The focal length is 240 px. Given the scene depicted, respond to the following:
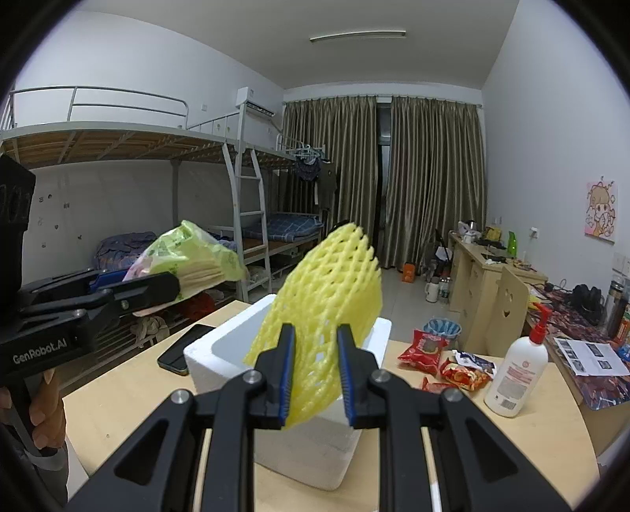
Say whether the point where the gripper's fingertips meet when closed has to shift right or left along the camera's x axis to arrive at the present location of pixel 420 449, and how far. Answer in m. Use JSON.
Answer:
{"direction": "right", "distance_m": 0.026}

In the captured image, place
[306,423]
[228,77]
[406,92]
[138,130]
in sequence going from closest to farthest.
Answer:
[306,423] → [138,130] → [228,77] → [406,92]

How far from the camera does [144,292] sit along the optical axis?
108 mm

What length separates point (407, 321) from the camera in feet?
6.81

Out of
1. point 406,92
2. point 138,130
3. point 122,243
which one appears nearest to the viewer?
point 138,130

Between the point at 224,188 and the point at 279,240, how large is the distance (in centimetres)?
101.6

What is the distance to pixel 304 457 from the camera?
0.574 ft

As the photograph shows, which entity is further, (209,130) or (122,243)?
(209,130)

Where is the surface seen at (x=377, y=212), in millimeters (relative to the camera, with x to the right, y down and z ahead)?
(963, -860, 3606)

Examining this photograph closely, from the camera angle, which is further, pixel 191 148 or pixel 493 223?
pixel 493 223

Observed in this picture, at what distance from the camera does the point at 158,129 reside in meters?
1.05

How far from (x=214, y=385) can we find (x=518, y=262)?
6.413 feet

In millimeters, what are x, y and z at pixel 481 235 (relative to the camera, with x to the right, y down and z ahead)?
(1891, -375, 2257)

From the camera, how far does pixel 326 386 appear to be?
0.10 meters

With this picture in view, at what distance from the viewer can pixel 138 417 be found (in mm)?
242

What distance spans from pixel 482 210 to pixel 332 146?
8.098 feet

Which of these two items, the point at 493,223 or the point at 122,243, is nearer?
the point at 122,243

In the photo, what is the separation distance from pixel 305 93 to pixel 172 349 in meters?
4.38

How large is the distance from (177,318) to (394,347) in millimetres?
1672

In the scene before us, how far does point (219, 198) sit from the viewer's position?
283.9cm

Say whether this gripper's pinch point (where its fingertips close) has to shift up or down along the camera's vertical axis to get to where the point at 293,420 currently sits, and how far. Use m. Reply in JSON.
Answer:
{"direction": "down", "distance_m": 0.033}

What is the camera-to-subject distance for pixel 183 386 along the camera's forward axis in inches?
13.21

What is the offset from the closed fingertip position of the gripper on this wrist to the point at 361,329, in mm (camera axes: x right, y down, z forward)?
(24, -4, -3)

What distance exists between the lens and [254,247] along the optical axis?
86.18 inches

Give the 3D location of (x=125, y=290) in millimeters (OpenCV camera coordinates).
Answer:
(-104, 12, 103)

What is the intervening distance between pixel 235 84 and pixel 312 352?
372.1 centimetres

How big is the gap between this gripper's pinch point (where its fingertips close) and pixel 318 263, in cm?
4.0
